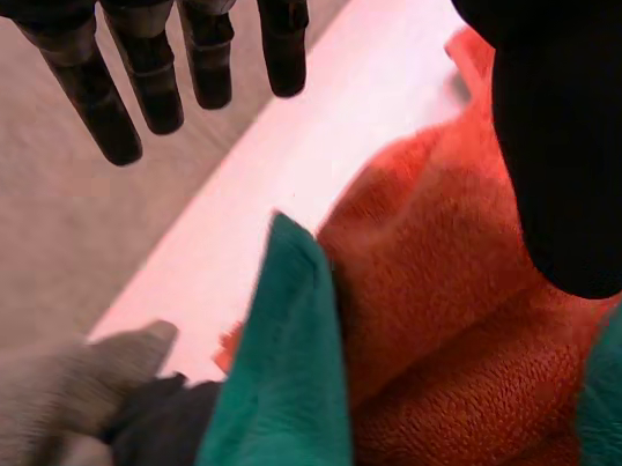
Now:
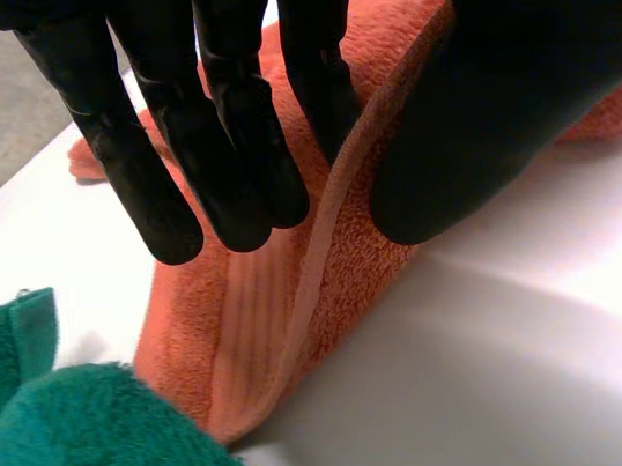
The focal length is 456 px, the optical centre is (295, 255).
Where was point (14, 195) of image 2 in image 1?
[181, 250]
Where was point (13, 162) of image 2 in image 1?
[167, 219]
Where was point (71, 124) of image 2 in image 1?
[213, 175]
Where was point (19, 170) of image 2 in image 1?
[172, 226]
